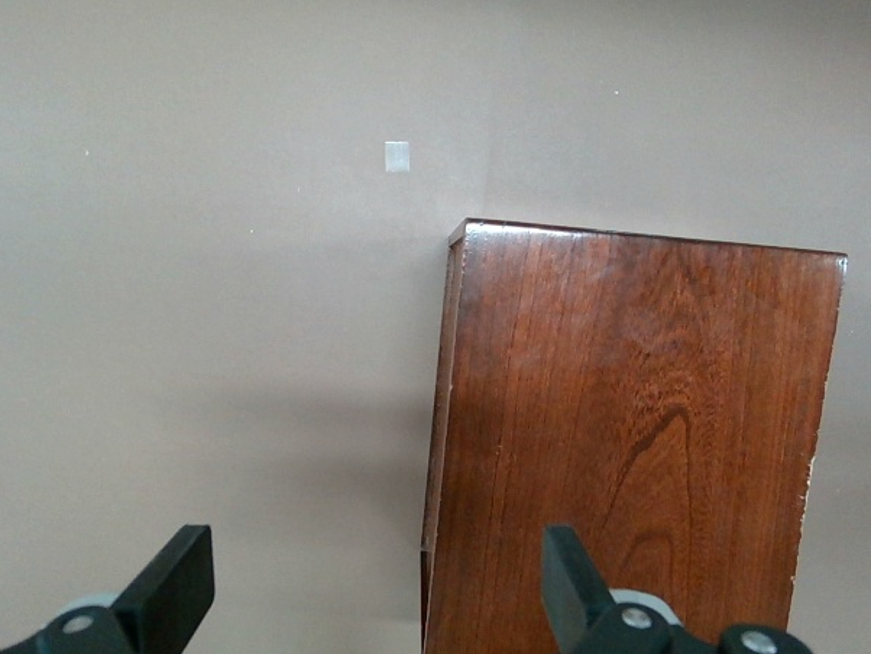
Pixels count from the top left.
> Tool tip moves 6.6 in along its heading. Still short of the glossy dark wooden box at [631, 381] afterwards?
Yes.
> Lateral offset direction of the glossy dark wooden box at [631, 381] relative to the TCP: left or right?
Right.
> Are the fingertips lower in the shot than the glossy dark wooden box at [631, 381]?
Yes.
